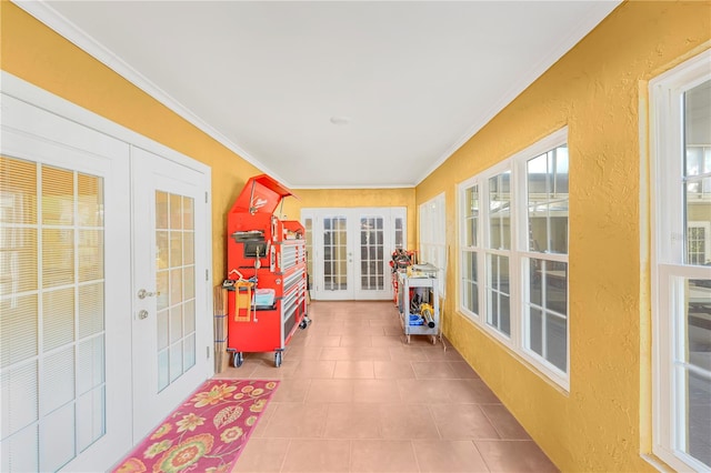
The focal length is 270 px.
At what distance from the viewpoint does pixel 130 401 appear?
1.80 meters

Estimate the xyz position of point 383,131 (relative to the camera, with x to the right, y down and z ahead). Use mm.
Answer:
(304, -1127, 2848)

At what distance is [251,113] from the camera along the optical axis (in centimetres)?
239

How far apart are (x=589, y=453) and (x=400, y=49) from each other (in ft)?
8.08

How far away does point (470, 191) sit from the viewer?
10.3 ft

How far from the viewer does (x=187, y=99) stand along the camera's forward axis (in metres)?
2.14

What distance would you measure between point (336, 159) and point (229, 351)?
2791 mm

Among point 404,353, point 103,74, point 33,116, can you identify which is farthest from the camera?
point 404,353

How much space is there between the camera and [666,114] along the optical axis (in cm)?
111

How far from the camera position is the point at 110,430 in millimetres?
1658

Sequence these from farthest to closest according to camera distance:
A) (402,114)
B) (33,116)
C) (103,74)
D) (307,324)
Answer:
(307,324) > (402,114) > (103,74) > (33,116)

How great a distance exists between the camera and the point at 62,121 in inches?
55.3

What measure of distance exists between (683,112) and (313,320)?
4.52 m

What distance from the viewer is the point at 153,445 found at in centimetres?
184

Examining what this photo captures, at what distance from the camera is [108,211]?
1.66 m

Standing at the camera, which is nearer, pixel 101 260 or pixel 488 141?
pixel 101 260

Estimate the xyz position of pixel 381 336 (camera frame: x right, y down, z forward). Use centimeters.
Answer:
(37, 143, 377)

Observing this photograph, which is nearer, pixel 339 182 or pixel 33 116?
pixel 33 116

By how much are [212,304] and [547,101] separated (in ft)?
10.9

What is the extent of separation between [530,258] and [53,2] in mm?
3116

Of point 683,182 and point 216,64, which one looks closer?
point 683,182

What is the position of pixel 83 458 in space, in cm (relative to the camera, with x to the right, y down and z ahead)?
(-153, 125, 150)

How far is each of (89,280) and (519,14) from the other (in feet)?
9.05
